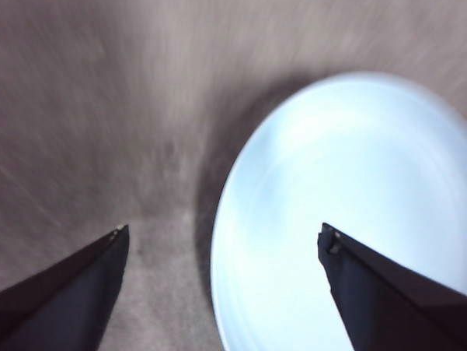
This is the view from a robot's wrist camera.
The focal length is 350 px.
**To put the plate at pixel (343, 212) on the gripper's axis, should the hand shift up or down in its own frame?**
down

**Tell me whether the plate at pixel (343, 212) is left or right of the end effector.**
right

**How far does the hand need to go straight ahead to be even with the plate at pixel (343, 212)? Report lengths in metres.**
0.077 metres

